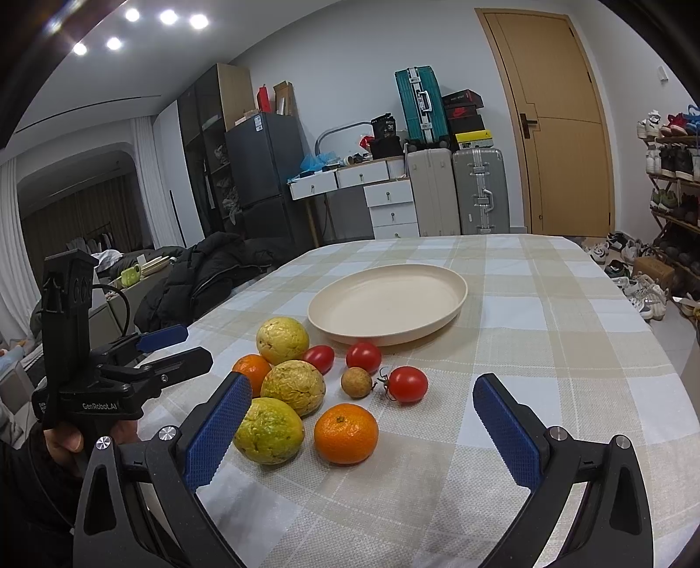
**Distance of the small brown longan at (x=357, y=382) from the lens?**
21.3 cm

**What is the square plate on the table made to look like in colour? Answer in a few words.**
The plate is round, and cream-coloured.

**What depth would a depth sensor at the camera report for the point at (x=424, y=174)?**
175.9 cm

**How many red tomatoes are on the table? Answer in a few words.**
Three red tomatoes.

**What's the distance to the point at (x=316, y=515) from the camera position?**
12.6 cm

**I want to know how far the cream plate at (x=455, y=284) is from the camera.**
34.4 cm

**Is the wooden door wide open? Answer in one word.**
No

